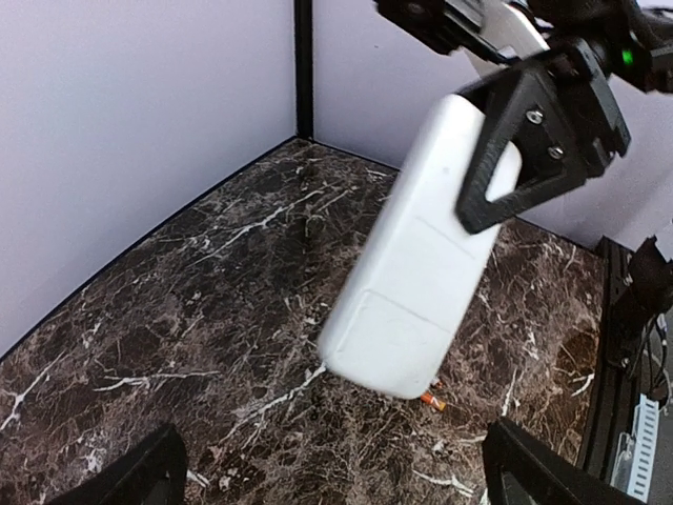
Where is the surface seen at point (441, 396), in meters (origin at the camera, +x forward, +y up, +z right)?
(0.376, -0.162, 0.129)

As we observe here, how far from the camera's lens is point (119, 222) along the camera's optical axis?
53.4 cm

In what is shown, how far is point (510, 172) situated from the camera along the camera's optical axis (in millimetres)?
149

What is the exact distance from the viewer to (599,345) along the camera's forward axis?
40.9 centimetres

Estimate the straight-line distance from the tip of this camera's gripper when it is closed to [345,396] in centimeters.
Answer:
30.7

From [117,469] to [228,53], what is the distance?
67.8 centimetres

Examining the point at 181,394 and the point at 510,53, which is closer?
the point at 510,53

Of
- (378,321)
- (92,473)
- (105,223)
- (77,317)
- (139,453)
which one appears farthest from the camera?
(105,223)

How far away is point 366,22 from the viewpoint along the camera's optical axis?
0.619m

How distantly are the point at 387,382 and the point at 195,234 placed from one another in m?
0.503

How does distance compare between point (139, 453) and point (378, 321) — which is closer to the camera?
point (139, 453)

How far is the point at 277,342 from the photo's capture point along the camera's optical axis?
0.429m

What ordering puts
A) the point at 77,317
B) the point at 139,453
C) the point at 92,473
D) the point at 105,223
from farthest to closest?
1. the point at 105,223
2. the point at 77,317
3. the point at 92,473
4. the point at 139,453

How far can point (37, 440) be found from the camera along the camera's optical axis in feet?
0.996

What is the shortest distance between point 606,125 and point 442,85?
555mm

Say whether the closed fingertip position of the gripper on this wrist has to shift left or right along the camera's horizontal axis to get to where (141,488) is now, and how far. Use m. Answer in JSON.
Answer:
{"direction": "left", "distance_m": 0.045}

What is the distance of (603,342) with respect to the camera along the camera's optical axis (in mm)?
411

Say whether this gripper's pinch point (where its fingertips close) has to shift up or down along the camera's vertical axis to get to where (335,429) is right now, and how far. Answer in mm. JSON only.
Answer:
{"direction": "down", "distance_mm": 132}

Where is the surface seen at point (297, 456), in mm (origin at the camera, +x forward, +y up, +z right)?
(330, -207, -32)

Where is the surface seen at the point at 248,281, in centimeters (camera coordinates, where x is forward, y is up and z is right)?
(49.8, -3.9, -11.1)

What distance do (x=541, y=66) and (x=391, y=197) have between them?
98mm

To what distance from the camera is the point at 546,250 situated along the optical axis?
0.548 meters

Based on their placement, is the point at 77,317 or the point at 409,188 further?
the point at 77,317

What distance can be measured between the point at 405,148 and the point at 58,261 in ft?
2.293

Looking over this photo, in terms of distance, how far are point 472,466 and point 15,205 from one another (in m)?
0.652

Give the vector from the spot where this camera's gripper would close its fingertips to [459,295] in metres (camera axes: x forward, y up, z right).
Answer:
(0.053, 0.037, 0.053)

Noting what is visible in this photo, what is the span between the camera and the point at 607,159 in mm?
141
